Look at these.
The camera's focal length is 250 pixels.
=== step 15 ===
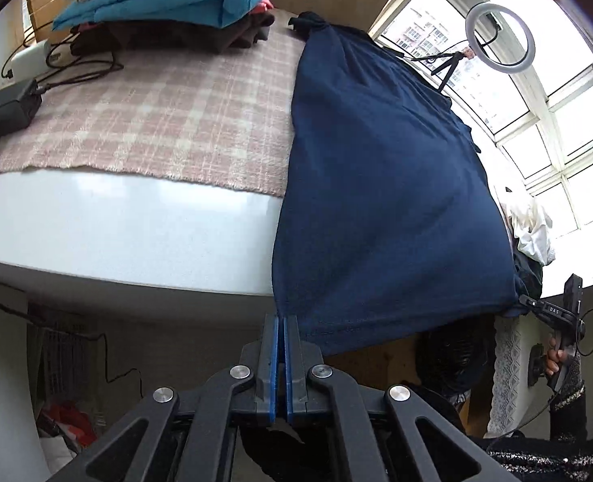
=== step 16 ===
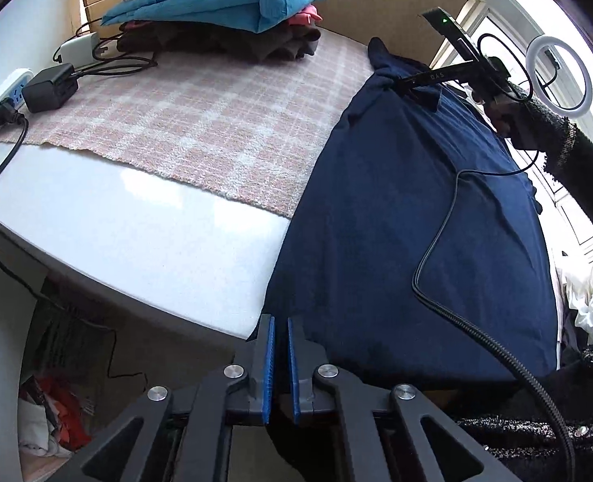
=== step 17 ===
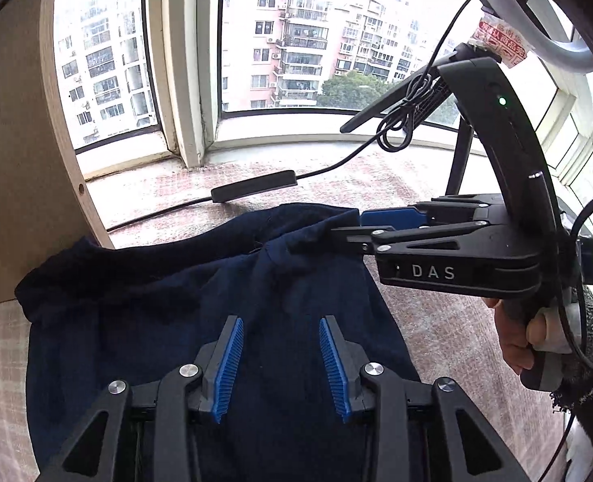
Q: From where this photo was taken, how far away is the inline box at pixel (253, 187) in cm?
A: 20.5 cm
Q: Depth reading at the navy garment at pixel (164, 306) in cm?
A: 14.5 cm
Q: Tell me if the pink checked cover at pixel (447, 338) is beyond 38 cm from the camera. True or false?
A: false
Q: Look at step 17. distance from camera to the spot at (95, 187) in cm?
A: 20.8 cm
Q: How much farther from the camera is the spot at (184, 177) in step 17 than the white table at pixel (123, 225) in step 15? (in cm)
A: 9.6 cm
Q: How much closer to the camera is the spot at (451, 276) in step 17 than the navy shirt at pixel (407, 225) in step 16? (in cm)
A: 8.5 cm
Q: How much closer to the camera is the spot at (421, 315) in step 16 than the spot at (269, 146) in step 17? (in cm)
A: 13.5 cm
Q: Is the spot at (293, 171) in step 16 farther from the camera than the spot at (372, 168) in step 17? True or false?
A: false
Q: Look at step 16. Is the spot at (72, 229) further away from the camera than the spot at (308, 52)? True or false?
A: false
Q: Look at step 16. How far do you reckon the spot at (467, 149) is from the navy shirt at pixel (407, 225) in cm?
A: 22.6 cm
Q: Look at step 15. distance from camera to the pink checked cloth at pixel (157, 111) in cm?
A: 18.1 cm
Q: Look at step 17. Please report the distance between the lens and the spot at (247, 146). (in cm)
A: 28.3 cm
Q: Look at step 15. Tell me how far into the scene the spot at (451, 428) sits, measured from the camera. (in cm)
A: 4.3 cm
